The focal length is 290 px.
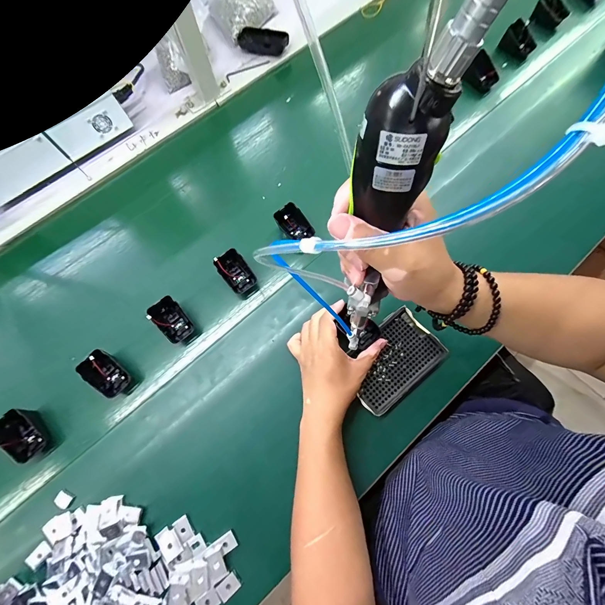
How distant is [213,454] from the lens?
1.318 feet

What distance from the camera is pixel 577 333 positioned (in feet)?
0.911

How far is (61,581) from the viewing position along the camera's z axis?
353 millimetres

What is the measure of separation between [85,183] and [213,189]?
0.322 metres

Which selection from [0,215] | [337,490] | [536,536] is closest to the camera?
[536,536]

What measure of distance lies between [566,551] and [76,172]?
0.813 meters

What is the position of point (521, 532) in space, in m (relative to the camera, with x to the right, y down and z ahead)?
(0.166, 0.175, 0.220)

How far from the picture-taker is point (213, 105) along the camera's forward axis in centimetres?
60.8

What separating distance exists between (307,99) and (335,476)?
0.785m

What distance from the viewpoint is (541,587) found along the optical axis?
0.619 ft

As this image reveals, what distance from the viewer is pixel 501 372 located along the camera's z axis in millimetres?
517

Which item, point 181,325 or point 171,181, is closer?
point 181,325

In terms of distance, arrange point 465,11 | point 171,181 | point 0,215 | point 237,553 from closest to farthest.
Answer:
point 465,11
point 237,553
point 0,215
point 171,181

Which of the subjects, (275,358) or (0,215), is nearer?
(275,358)

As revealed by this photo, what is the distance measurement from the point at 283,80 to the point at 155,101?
28.6 centimetres

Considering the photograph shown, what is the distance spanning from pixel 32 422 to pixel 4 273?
364mm

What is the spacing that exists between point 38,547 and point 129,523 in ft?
0.389

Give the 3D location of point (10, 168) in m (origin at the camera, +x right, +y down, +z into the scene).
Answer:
(-0.503, -0.232, 0.500)

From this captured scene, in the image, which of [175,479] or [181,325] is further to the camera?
[181,325]

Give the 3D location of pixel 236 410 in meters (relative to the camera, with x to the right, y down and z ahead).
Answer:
(-0.096, 0.158, 0.423)

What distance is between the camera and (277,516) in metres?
0.390

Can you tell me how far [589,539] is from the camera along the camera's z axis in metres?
0.184

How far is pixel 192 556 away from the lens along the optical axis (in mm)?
373
